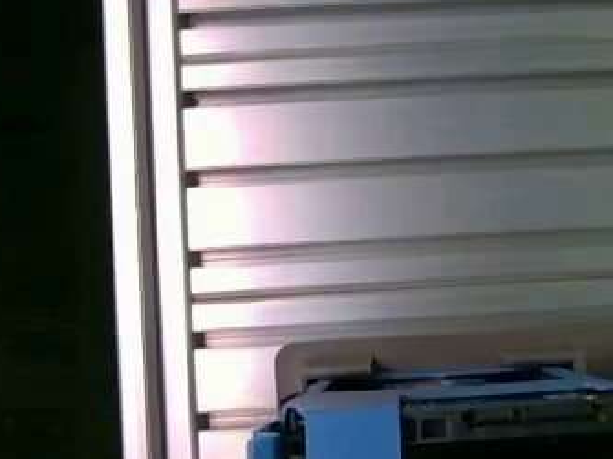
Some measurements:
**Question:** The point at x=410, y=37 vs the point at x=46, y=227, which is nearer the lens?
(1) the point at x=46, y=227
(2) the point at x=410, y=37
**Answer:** 2

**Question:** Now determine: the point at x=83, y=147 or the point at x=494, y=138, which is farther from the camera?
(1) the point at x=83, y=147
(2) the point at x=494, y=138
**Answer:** 1

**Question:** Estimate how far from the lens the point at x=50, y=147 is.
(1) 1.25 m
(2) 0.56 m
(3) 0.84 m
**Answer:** 1

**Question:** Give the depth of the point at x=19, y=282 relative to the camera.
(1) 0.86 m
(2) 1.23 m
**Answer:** 2

